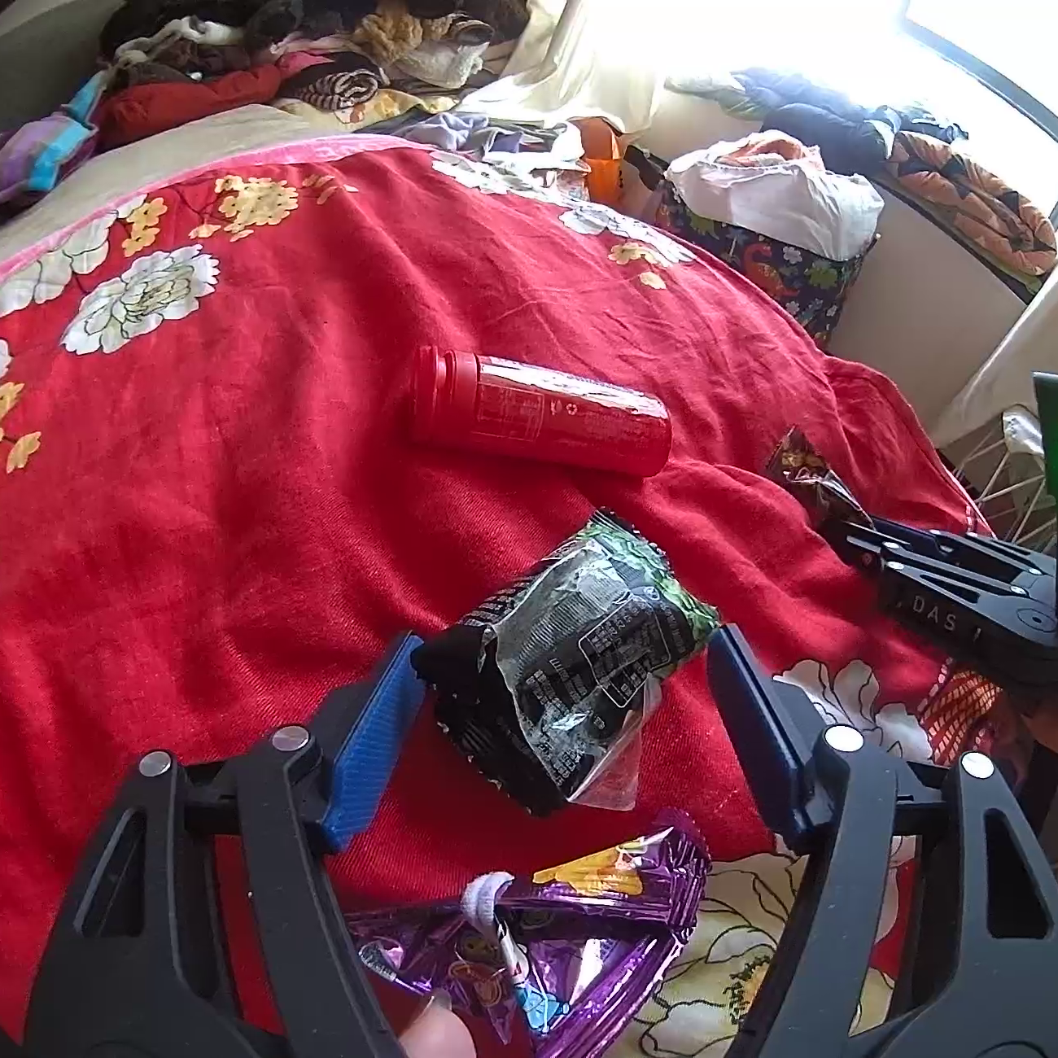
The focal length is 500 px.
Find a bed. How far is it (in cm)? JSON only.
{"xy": [237, 456], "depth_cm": 14.0}
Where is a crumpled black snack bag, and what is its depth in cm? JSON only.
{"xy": [570, 660], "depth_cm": 10.5}
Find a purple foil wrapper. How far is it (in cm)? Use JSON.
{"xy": [554, 929], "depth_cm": 6.9}
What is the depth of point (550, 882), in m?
0.075
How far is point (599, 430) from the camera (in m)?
0.167
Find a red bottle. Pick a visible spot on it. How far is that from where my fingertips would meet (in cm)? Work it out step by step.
Where the fingertips would meet: at (559, 648), depth ≈ 13.1 cm
Red bottle: at (538, 412), depth ≈ 15.6 cm
Forward = object depth - fingertip depth = 15.6 - 13.1 = 2.5 cm
Right of the fingertips ≈ -0.7 cm
Down from the fingertips ≈ -6.8 cm
Total distance = sqrt(forward^2 + right^2 + down^2) = sqrt(2.5^2 + (-0.7)^2 + (-6.8)^2) = 7.3 cm
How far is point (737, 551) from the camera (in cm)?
18.7
